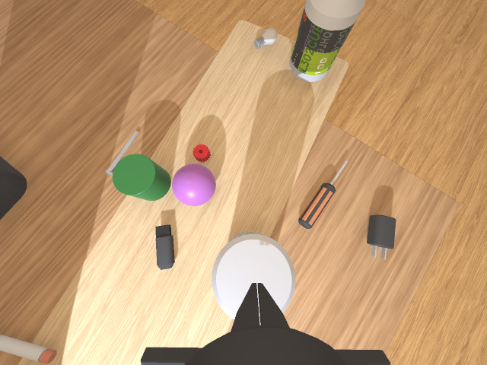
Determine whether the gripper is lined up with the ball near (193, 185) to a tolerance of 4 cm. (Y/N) N
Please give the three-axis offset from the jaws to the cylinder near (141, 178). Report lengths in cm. 13.4 cm left, 4.6 cm up and 11.8 cm forward
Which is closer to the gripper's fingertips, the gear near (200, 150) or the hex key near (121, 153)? the gear
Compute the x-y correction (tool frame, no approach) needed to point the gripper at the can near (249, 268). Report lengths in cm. 0.5 cm left and 0.1 cm up
